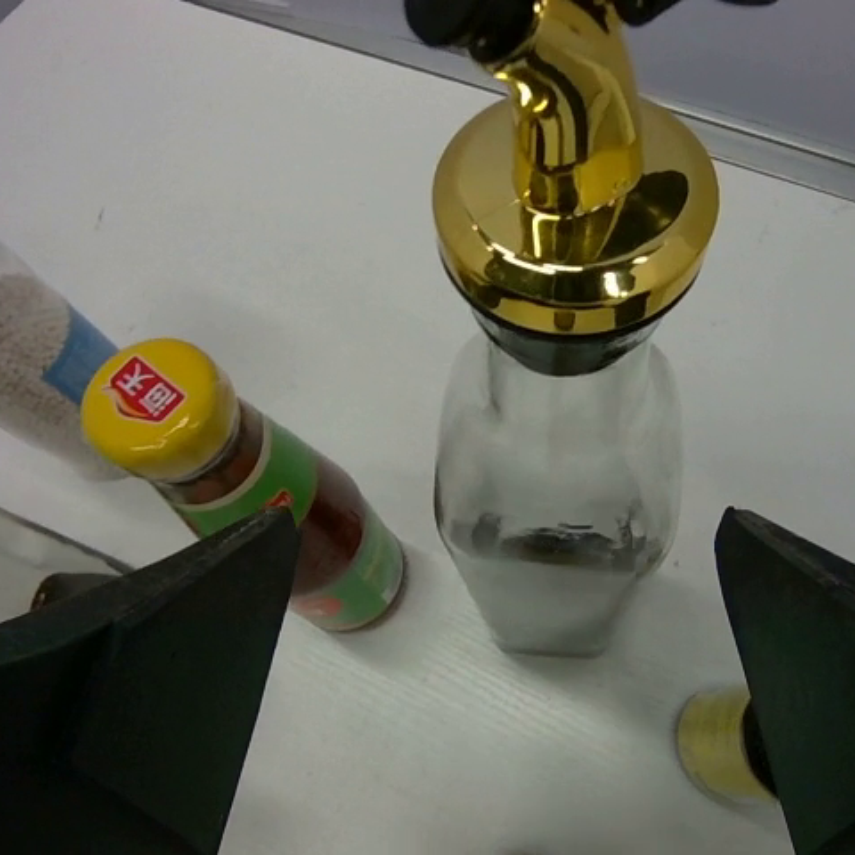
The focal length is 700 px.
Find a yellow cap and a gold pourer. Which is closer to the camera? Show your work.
Yellow cap: at (161, 405), depth ~ 15.8 cm
Gold pourer: at (576, 195), depth ~ 8.2 cm
Compare the depths: 8.2 < 15.8
Closer: gold pourer
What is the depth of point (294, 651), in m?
0.32
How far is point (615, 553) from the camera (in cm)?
15.6
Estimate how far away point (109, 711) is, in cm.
8.2
